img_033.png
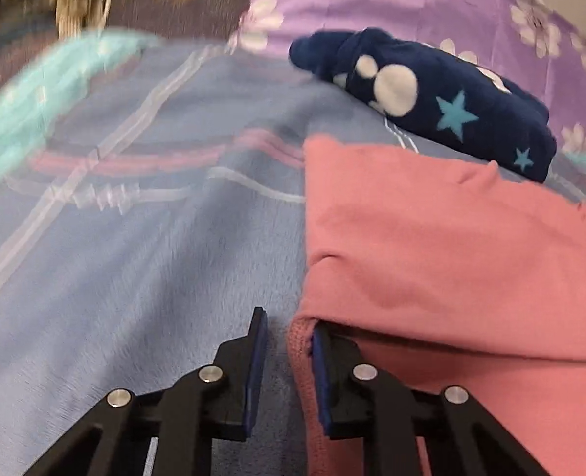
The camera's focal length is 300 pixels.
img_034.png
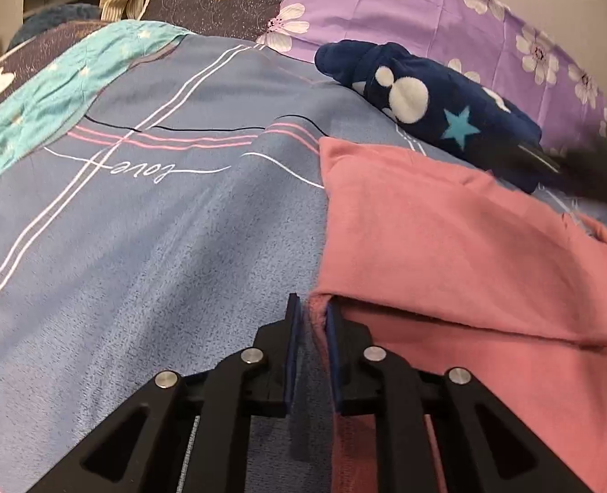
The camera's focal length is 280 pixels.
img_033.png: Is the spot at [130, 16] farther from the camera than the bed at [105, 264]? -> Yes.
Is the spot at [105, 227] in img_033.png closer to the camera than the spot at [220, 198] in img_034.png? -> No.
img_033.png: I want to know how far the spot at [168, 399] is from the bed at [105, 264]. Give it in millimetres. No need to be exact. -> 117
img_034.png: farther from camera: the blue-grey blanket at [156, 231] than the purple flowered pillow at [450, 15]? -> No.
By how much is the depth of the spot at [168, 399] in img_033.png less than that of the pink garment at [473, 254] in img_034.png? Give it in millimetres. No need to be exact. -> 87
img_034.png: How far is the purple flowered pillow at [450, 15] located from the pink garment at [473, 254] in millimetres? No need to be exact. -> 905
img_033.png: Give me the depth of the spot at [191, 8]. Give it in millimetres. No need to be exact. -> 635
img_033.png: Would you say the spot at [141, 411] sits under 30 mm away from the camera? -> No.
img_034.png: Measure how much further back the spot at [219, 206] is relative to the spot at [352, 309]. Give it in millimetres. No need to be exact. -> 26
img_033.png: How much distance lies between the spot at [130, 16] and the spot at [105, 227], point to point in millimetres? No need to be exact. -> 883
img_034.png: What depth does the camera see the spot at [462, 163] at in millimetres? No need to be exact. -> 293
